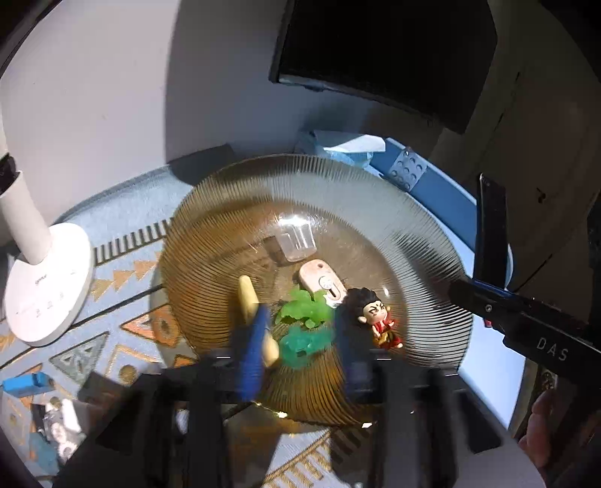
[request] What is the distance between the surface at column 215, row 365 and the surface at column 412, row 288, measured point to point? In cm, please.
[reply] 23.2 centimetres
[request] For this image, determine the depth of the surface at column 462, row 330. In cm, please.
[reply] 14.7 centimetres
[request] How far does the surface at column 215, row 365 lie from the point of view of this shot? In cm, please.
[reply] 7.1 centimetres
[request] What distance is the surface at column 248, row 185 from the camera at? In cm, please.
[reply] 22.7 centimetres
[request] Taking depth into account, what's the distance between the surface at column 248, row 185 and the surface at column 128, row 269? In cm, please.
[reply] 15.3 centimetres
